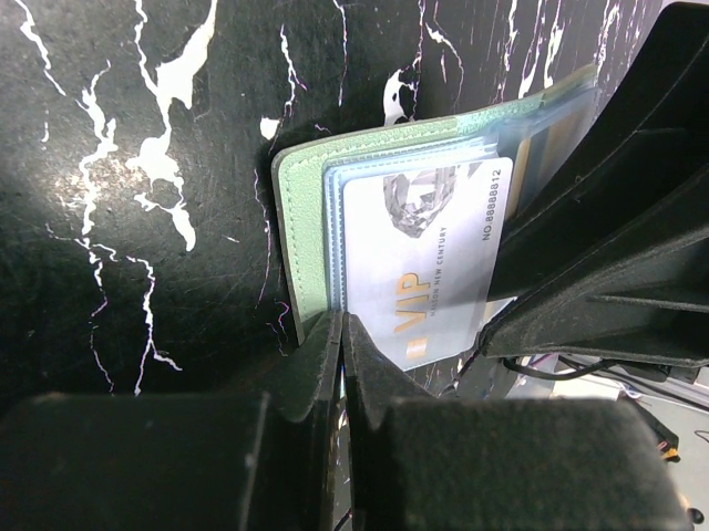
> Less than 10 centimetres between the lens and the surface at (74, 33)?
Yes
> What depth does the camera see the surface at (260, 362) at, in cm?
Approx. 13.3 centimetres
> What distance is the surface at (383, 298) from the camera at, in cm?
Approx. 14.6 centimetres
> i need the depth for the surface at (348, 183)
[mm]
Approx. 117 millimetres
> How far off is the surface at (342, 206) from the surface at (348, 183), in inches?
Approx. 0.3 inches
